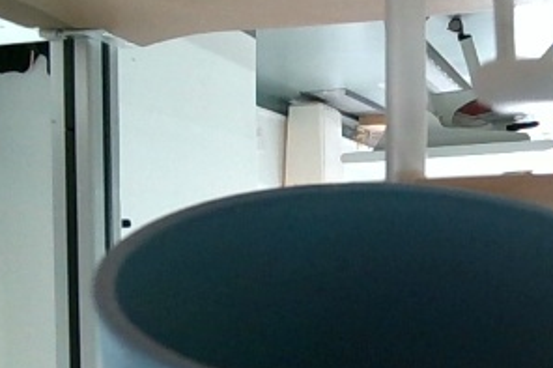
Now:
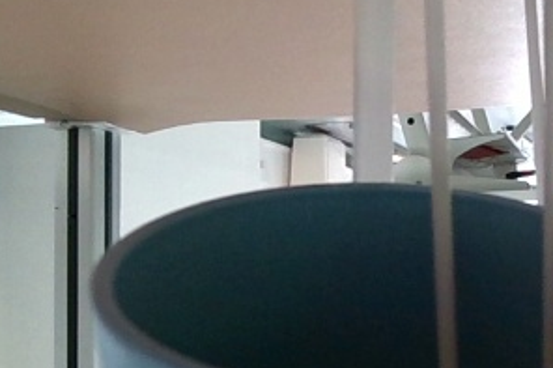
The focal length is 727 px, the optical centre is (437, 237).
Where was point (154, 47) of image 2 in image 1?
out of view
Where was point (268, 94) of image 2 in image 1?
out of view
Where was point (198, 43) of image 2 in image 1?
out of view
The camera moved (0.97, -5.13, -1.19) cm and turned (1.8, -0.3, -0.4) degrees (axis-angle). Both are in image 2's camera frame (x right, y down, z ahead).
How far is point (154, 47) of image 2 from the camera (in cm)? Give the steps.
In image 1: out of view, so can't triangulate
Estimated depth ≈ 39.2 cm
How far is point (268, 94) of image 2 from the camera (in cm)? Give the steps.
In image 1: out of view, so can't triangulate
Estimated depth ≈ 51.0 cm
